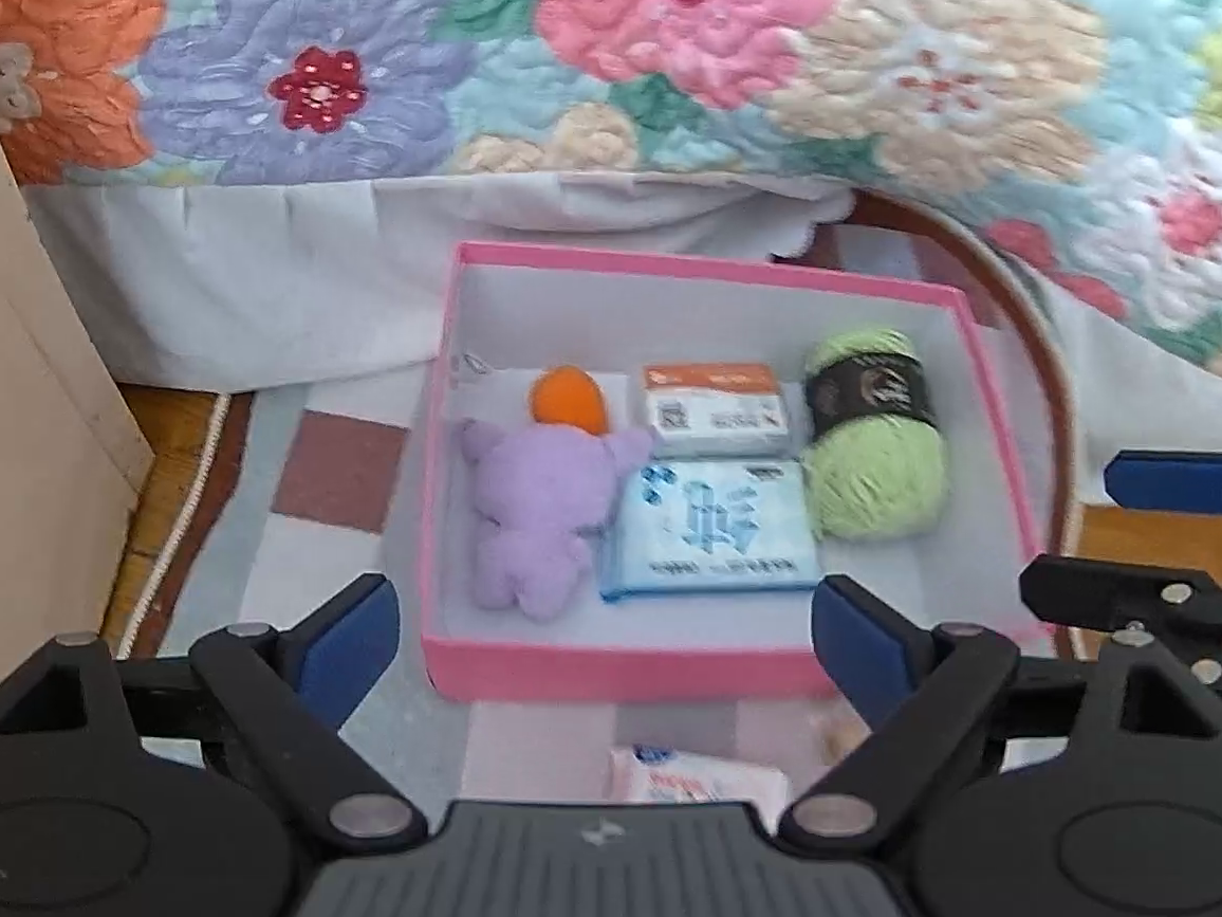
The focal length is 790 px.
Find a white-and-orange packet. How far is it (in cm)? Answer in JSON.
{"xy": [713, 413], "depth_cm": 43.9}
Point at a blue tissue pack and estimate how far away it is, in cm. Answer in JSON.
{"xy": [707, 534], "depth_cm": 41.6}
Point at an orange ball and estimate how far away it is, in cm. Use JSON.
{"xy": [567, 399], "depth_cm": 42.8}
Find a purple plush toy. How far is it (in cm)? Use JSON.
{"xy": [538, 518], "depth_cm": 38.8}
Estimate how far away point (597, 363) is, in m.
0.470
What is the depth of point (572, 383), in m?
0.433
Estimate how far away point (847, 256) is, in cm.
51.4
